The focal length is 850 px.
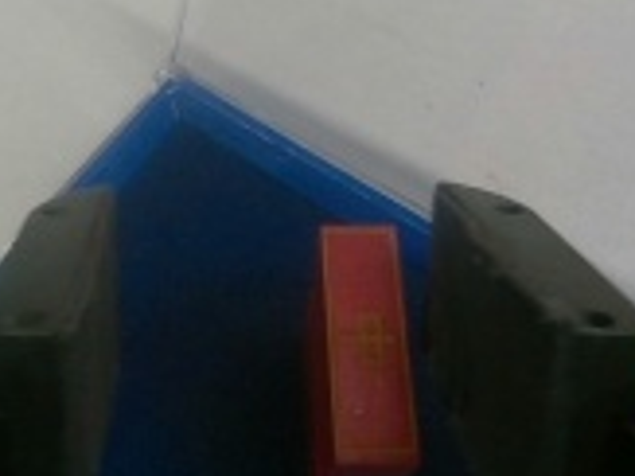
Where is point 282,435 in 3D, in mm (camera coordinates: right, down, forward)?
(-7, 34, 147)

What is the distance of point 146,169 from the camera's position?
169 millimetres

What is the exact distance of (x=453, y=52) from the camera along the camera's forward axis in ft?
0.68

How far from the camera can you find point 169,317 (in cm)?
15.5

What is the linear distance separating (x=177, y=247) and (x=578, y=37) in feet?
0.37

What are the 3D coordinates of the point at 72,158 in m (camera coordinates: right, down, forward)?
(-0.056, -0.018, 0.186)

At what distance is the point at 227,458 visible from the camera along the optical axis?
145 mm

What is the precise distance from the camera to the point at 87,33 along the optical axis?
0.20 meters

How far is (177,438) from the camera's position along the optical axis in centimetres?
14.5

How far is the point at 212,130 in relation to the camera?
0.17 metres

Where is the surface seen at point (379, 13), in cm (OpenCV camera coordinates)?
(1.5, -5.5, 21.0)

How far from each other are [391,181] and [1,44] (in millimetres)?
100

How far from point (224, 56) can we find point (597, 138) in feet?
0.28

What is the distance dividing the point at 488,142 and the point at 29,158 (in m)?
0.10

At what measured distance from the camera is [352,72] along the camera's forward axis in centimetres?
20.2

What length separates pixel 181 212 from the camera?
165 mm
